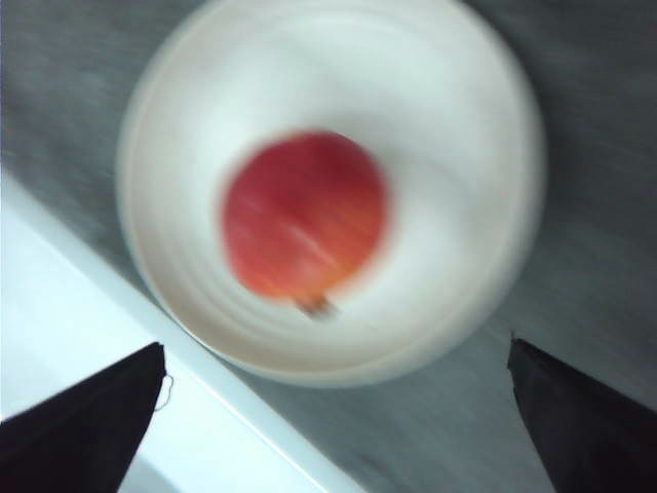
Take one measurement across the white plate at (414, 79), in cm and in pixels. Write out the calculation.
Physical size: about 21.1 cm
Opposite edges: (118, 193), (541, 193)
Apparent size = 541 - 118 = 423 px
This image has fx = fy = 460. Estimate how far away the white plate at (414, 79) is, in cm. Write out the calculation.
Depth = focal length * physical size / apparent size = 460 * 21.1 / 423 = 22.9 cm
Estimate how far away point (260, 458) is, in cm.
27.8
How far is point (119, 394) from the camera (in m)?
0.091
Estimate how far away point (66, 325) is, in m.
0.291
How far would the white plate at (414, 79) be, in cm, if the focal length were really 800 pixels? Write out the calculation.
Depth = focal length * physical size / apparent size = 800 * 21.1 / 423 = 39.9 cm
